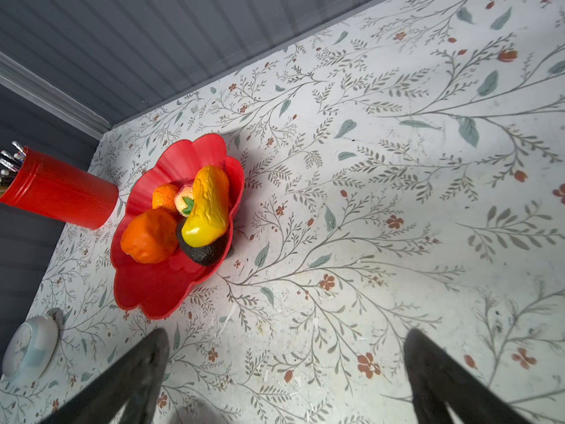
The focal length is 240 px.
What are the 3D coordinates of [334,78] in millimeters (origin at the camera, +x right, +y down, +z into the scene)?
(76, -186, 346)

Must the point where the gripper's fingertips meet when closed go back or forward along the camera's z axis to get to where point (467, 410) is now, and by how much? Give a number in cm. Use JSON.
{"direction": "back", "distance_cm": 2.9}

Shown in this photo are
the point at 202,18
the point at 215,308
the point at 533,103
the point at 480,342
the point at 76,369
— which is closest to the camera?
the point at 480,342

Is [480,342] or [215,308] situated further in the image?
[215,308]

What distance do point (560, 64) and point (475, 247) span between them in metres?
0.184

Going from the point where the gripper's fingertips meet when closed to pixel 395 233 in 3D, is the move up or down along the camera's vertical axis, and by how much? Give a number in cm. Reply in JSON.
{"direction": "up", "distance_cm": 2.8}

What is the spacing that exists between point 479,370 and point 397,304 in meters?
0.066

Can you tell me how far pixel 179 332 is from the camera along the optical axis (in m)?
0.326

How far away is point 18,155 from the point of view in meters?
0.405

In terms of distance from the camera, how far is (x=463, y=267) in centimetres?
20.2

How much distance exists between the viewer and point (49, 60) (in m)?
0.561

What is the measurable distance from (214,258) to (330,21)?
1.390ft

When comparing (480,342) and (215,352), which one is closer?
(480,342)

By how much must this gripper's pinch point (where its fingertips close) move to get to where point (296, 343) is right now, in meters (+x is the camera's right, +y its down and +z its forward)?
(0.013, 0.078, 0.153)

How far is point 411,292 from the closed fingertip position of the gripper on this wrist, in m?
0.167

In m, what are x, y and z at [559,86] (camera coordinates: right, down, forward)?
(0.252, -0.107, 0.210)

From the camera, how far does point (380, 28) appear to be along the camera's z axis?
33.5 centimetres

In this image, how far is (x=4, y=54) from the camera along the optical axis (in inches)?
21.89

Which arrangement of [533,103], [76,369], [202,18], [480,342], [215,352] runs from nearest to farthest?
[480,342], [533,103], [215,352], [76,369], [202,18]

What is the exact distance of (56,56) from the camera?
0.551 m

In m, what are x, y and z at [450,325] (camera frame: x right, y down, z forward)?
(0.137, 0.086, 0.194)

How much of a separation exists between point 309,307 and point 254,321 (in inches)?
2.75

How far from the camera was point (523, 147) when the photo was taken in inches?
8.19

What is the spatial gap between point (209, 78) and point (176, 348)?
1.729 ft

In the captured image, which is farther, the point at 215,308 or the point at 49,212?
the point at 49,212

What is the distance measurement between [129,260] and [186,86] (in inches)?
16.75

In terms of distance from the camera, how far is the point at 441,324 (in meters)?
0.197
